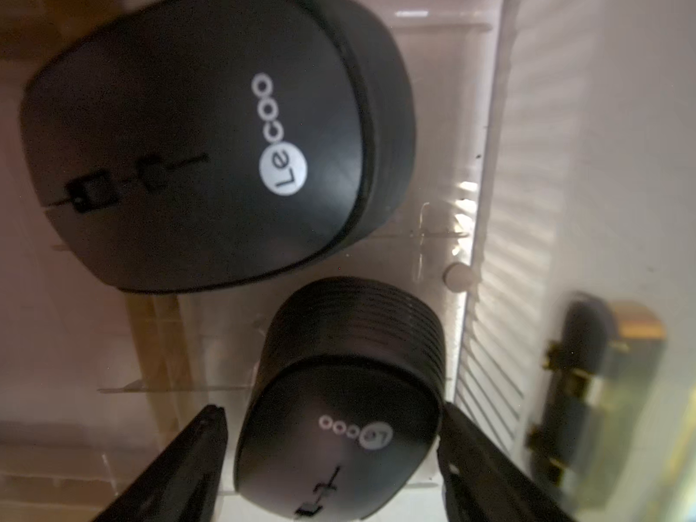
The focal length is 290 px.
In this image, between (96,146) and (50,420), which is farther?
(50,420)

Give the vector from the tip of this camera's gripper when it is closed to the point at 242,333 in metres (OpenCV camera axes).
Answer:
(-0.036, -0.021, 0.022)

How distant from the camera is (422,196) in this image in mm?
106

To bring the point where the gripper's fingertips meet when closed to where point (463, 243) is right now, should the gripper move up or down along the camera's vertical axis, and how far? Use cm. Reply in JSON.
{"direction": "up", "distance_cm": 5.5}

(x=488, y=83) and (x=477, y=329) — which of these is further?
(x=477, y=329)

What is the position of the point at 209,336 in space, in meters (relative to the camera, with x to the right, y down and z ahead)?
(-0.057, 0.029, 0.117)

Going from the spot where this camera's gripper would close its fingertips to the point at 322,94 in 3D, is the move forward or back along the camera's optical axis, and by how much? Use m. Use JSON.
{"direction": "back", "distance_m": 0.039}

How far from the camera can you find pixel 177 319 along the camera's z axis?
0.113 meters

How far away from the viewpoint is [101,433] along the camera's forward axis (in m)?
0.133

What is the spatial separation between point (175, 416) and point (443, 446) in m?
0.113

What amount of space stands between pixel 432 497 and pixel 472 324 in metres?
0.093

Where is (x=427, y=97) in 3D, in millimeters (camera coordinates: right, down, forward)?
(25, -50, 96)

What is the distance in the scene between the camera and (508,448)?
0.463 ft

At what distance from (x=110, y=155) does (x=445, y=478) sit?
0.398 ft

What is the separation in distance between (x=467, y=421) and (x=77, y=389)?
0.531 ft

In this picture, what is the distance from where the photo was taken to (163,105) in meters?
0.057

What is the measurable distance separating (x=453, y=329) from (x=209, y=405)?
0.095 metres

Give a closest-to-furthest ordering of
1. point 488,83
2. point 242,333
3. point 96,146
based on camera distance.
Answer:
point 96,146, point 488,83, point 242,333

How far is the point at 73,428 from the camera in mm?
132

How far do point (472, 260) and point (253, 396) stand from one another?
0.090 meters

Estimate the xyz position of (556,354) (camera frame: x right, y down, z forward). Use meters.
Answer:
(0.048, 0.020, 0.071)

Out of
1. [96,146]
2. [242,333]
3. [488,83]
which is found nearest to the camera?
[96,146]

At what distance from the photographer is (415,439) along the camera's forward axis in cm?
8.9

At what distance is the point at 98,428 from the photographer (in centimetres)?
13.2

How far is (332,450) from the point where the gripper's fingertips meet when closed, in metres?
0.008

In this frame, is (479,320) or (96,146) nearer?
(96,146)

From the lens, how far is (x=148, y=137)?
0.194ft
